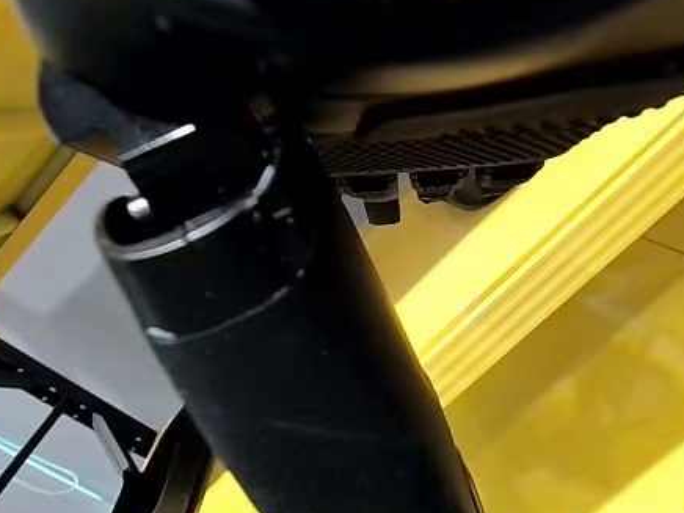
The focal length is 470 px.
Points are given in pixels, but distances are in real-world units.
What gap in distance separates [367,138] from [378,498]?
0.060 metres

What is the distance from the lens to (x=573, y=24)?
5.5cm

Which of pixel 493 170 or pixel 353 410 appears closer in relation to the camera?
pixel 353 410

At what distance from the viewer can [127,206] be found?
0.069 meters

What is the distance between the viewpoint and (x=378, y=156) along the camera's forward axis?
0.269 feet

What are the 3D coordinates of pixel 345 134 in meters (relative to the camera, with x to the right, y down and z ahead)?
(0.001, -0.018, 0.073)

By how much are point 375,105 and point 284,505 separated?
67mm

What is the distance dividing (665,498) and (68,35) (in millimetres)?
630

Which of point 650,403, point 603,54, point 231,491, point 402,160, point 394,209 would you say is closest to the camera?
point 603,54

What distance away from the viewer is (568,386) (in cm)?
66.9

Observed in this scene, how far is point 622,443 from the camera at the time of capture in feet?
1.797

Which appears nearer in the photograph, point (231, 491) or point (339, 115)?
point (339, 115)

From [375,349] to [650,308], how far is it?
733 millimetres

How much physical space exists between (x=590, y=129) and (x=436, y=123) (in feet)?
0.087

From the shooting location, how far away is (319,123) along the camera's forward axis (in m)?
0.070

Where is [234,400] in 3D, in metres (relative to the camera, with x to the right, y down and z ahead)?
(-0.017, 0.022, 0.073)

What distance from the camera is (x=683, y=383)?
0.540 meters

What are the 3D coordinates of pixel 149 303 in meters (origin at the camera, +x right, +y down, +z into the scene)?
(-0.027, 0.007, 0.069)

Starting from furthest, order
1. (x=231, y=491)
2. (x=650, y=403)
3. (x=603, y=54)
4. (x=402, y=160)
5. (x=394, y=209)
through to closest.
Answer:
(x=650, y=403)
(x=231, y=491)
(x=394, y=209)
(x=402, y=160)
(x=603, y=54)

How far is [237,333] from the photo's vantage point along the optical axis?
69 millimetres

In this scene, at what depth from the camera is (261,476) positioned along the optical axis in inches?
3.06

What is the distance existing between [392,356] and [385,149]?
34 millimetres

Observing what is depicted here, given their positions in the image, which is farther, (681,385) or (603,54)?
(681,385)
